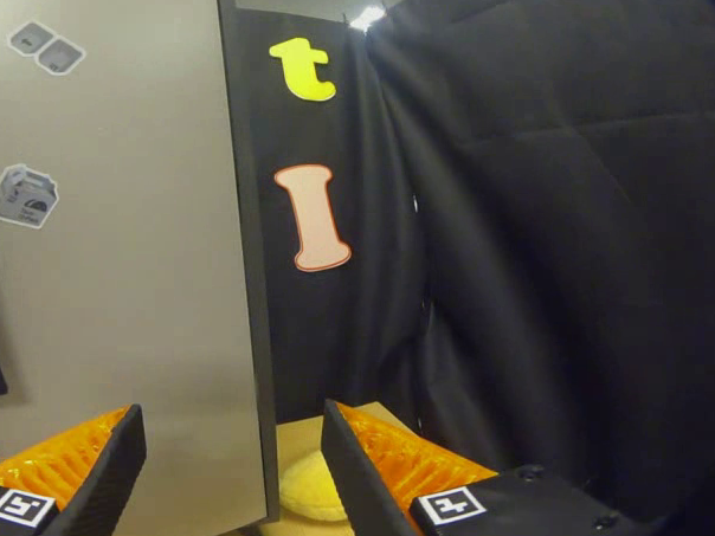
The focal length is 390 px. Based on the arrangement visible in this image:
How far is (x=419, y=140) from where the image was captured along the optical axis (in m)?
1.056

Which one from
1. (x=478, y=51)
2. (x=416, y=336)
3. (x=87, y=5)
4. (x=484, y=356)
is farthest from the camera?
(x=416, y=336)

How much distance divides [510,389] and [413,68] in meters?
1.038

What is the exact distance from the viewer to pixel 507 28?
67.6 cm

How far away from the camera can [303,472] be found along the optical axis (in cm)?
52.4

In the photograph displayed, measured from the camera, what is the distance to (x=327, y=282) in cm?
101.2

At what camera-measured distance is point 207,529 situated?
337mm

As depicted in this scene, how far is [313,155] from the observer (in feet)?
3.319

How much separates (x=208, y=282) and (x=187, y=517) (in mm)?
325

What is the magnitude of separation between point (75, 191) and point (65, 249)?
0.050 meters

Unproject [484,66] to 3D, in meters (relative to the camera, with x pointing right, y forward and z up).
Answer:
(0.360, 0.779, 0.532)

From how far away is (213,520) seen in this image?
33.9cm

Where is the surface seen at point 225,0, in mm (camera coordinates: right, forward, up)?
(-96, 251, 281)

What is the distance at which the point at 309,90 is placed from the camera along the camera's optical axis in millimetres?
1022

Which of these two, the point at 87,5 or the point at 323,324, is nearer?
the point at 87,5

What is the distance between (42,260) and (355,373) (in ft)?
3.242

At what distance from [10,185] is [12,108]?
6.8cm

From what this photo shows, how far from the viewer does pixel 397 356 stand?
113.3cm

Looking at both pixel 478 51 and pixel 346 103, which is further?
pixel 346 103

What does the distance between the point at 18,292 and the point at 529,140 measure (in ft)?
2.983

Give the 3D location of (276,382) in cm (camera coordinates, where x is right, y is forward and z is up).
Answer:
(-19.6, 93.3, -34.4)

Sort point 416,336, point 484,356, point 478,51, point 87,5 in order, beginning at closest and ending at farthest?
1. point 87,5
2. point 478,51
3. point 484,356
4. point 416,336

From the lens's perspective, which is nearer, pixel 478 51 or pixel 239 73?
pixel 239 73
